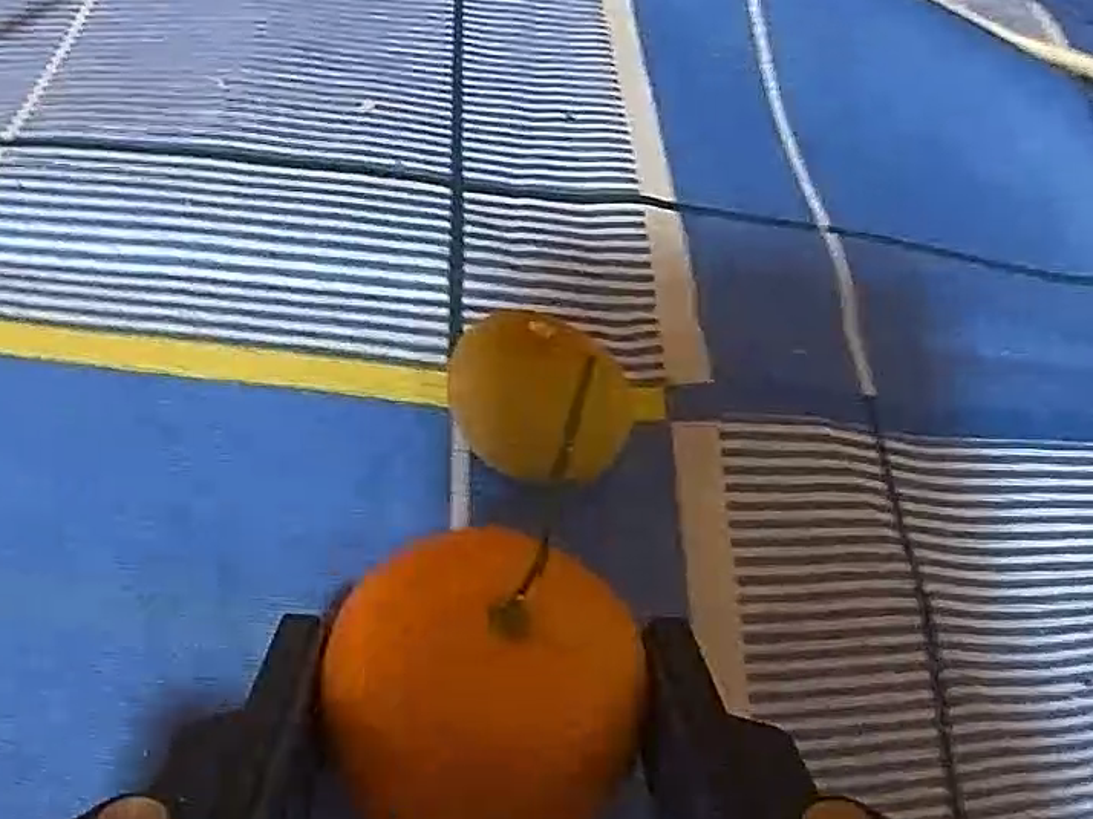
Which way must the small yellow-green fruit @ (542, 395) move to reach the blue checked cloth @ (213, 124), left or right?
left
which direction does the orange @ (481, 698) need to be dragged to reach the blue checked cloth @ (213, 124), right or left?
left
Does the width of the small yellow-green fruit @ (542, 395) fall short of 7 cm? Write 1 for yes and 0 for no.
1
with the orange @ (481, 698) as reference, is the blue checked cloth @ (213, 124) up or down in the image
up
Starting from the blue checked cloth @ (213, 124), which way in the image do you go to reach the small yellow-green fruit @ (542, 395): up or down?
down
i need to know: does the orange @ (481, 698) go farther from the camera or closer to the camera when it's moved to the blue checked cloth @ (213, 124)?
farther
